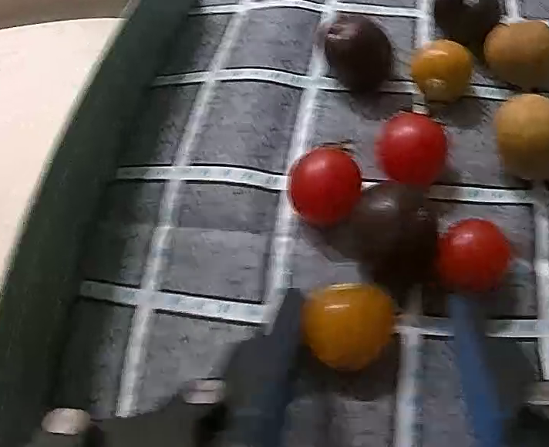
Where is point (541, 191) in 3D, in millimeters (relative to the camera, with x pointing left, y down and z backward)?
(-84, -9, -133)

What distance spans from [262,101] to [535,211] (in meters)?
0.100

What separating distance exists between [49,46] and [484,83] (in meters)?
0.197

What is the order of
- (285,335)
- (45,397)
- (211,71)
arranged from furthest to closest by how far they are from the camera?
(211,71) → (45,397) → (285,335)

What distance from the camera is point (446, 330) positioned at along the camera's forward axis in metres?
0.121

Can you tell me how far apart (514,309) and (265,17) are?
14.8 centimetres

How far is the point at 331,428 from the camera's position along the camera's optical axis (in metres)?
0.117

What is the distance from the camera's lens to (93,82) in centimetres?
14.0

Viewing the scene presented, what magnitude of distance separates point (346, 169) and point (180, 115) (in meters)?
0.072

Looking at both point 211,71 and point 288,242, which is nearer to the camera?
point 288,242

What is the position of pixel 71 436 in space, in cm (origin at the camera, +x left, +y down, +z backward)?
(3.9, 3.8, -7.5)

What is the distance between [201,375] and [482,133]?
11.7 cm

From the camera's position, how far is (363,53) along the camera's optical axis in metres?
0.149

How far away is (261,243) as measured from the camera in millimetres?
143

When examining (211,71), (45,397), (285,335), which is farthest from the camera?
(211,71)

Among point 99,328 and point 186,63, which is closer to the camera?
point 99,328

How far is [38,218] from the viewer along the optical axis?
12.3cm

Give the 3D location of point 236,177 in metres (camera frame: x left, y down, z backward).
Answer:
(0.013, -0.015, -0.154)

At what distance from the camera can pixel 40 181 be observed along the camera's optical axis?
0.123 metres

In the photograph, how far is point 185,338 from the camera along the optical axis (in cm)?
13.4

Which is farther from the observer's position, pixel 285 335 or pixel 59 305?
pixel 59 305

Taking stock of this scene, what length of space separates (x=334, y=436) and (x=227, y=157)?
0.093 m

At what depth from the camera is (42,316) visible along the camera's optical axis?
0.127 m
